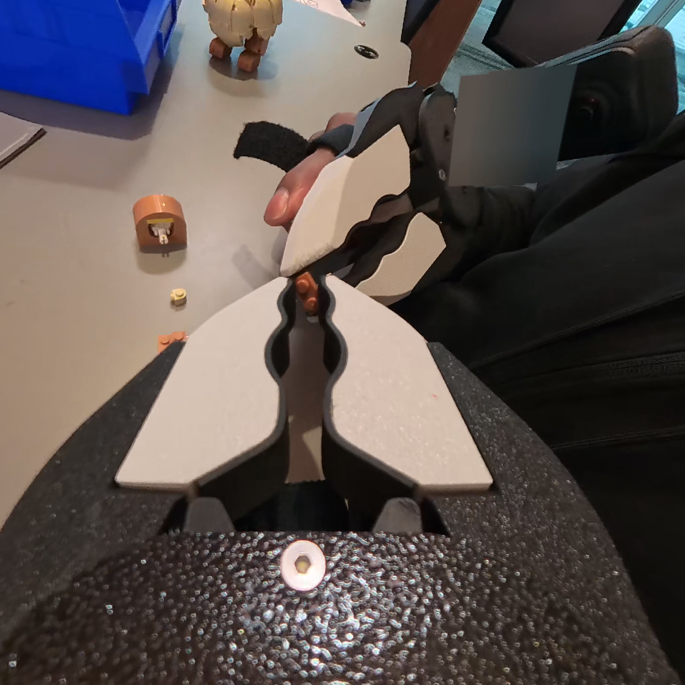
(1) In this picture, how far from the camera is the point at (x=402, y=91) in inches?
Solution: ~6.7 in.
(2) In this picture, how far from the camera is the point at (x=430, y=80) in inches?
Solution: ~59.2 in.
(3) In this picture, how far from the camera is the point at (x=435, y=359) in inches?
Solution: ~3.6 in.
(4) In this picture, how far from the camera is the point at (x=170, y=135) in inches?
Solution: ~11.7 in.
